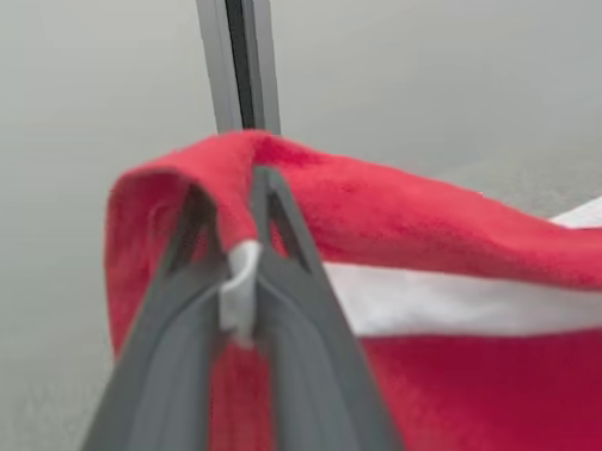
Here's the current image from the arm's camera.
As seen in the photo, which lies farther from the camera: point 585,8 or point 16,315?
point 585,8

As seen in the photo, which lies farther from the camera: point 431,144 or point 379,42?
point 431,144

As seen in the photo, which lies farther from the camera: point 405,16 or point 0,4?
point 405,16

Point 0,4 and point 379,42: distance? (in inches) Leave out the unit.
15.6

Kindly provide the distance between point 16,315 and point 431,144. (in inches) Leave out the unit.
21.0

